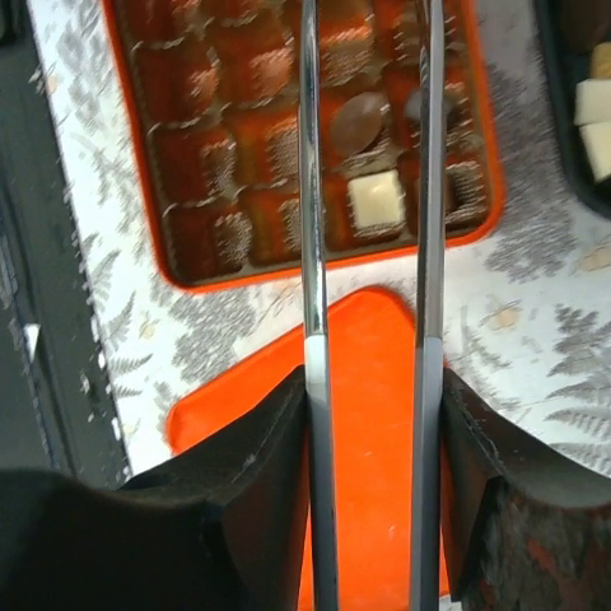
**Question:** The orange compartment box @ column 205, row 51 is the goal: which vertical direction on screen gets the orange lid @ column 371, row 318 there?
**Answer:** up

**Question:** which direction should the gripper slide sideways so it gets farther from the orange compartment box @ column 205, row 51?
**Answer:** right

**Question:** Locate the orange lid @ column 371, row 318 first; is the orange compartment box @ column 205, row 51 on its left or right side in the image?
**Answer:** left

